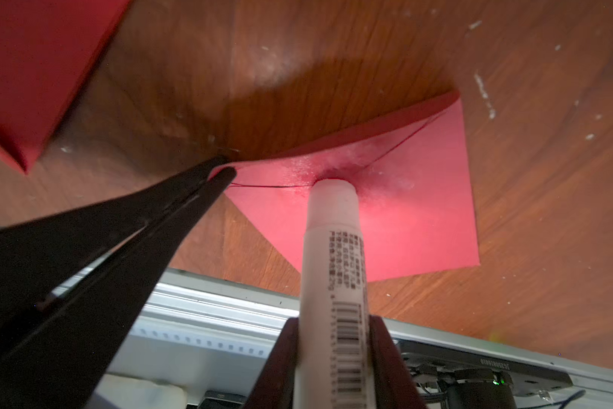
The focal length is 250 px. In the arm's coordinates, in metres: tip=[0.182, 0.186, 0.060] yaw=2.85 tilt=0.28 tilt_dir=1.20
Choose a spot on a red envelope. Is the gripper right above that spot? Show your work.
Red envelope: pixel (401, 155)
Where the gripper would land: (341, 220)
Error right in the picture: about 0.023 m
Error up in the picture: about 0.040 m
Picture right, in the arm's axes = (cos(yaw), sin(yaw)) = (cos(2.85), sin(2.85)) = (-0.958, 0.287)
Picture up, in the arm's axes = (-sin(yaw), cos(yaw)) = (-0.287, -0.958)
Move = error right * picture right + error up * picture up = 0.023 * (-0.958, 0.287) + 0.040 * (-0.287, -0.958) = (-0.034, -0.032) m
Target = tip + move = (0.182, 0.186) + (-0.034, -0.032) = (0.148, 0.154) m
Length of the move = sqrt((-0.034)^2 + (-0.032)^2) = 0.047 m
Lined up (within 0.02 m)? 0.047 >= 0.02, so no
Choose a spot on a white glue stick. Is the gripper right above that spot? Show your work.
White glue stick: pixel (333, 375)
Where the gripper would land: (341, 220)
Error right in the picture: about -0.002 m
Error up in the picture: about 0.020 m, after correcting for the viewing angle (in raw pixels, the point is below the landing spot)
Picture right, in the arm's axes = (cos(yaw), sin(yaw)) = (cos(2.85), sin(2.85)) = (-0.958, 0.287)
Picture up, in the arm's axes = (-sin(yaw), cos(yaw)) = (-0.287, -0.958)
Move = error right * picture right + error up * picture up = -0.002 * (-0.958, 0.287) + 0.020 * (-0.287, -0.958) = (-0.004, -0.020) m
Target = tip + move = (0.182, 0.186) + (-0.004, -0.020) = (0.178, 0.166) m
Length of the move = sqrt((-0.004)^2 + (-0.020)^2) = 0.02040 m
Lined up (within 0.02 m)? 0.02040 >= 0.02, so no
